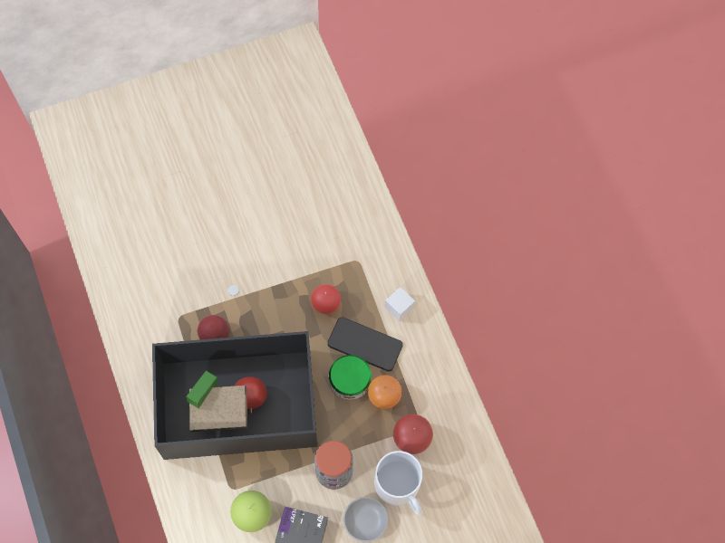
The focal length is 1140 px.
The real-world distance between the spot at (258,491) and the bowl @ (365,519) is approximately twenty-one centimetres.
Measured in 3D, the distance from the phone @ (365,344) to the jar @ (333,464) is thirty centimetres.
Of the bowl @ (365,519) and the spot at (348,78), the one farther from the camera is the spot at (348,78).
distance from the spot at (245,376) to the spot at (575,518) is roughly one hundred six centimetres
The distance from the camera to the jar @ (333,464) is two hundred ten centimetres.
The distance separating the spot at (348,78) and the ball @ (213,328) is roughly one hundred thirty-one centimetres.
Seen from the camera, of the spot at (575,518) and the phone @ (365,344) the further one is the spot at (575,518).
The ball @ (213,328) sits two hundred twenty-five centimetres from the camera.
